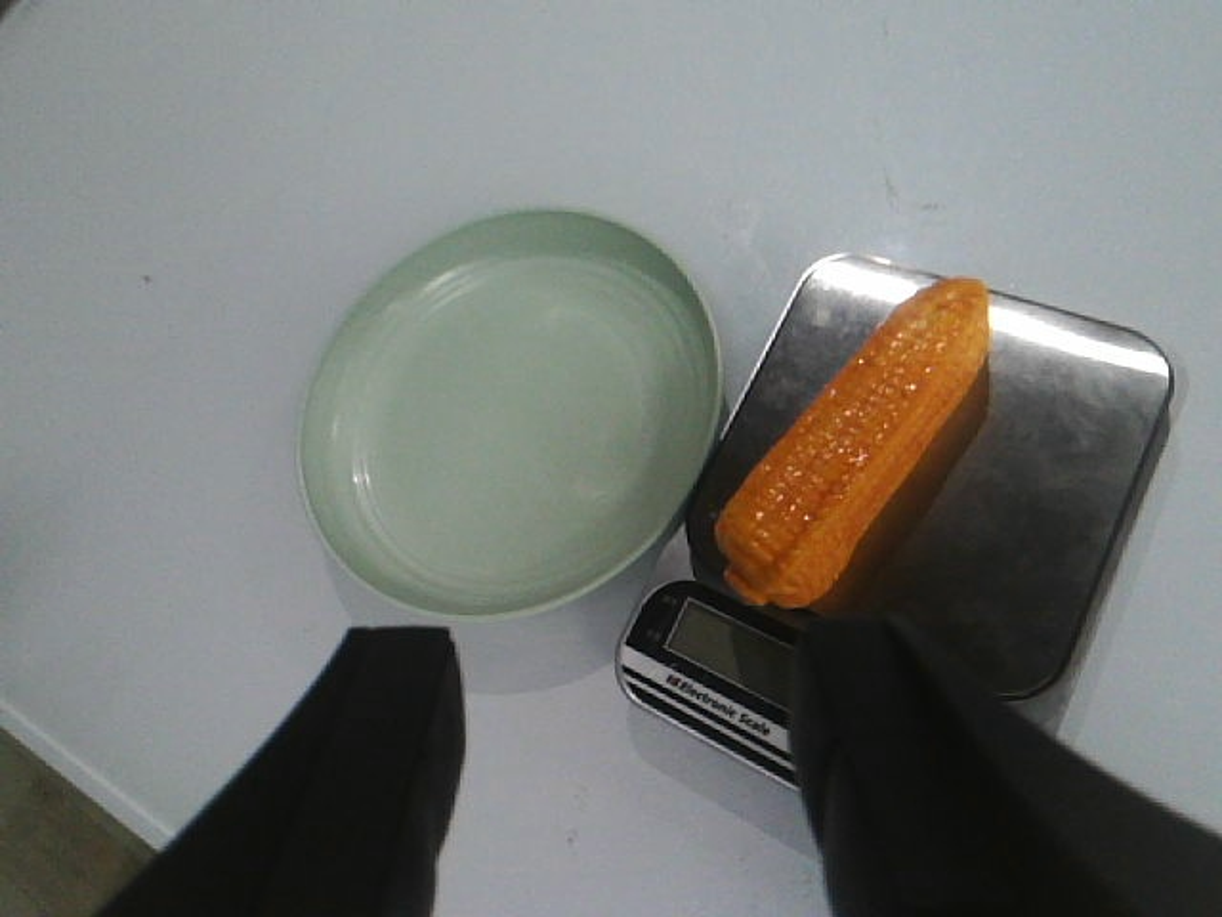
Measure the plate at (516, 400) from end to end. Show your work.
Physical size ~ 19.0 cm
Edges: (340, 558), (682, 273)
Apparent size = sqrt((682 - 340)**2 + (558 - 273)**2) = 445 px
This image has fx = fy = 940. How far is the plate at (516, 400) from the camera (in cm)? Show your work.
Depth = focal length * physical size / apparent size = 940 * 19.0 / 445 = 40.1 cm
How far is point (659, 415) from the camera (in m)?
0.400
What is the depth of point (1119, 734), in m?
0.320
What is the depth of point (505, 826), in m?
0.367
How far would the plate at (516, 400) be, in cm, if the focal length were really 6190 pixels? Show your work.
Depth = focal length * physical size / apparent size = 6190 * 19.0 / 445 = 264.3 cm
